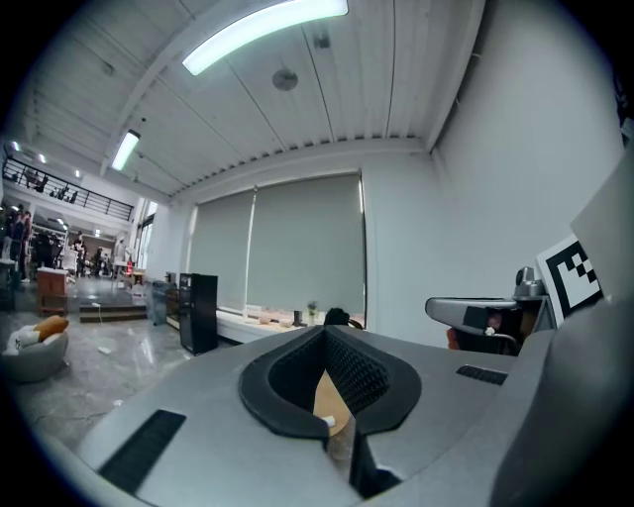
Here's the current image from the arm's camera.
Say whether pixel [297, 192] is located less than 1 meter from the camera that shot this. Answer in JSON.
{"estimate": false}
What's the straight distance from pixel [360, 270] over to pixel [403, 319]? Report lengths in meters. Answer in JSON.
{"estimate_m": 0.74}
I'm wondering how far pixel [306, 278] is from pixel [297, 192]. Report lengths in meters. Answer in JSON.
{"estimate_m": 1.26}
